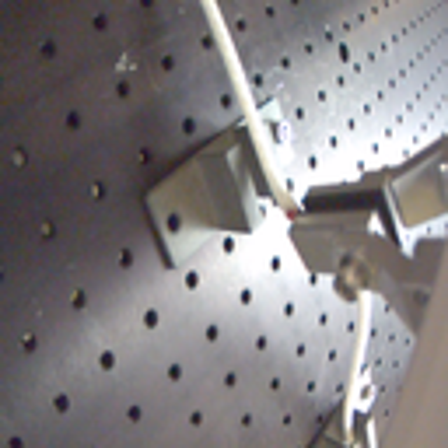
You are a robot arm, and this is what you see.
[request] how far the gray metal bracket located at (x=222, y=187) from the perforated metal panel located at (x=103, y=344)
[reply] 0.073m
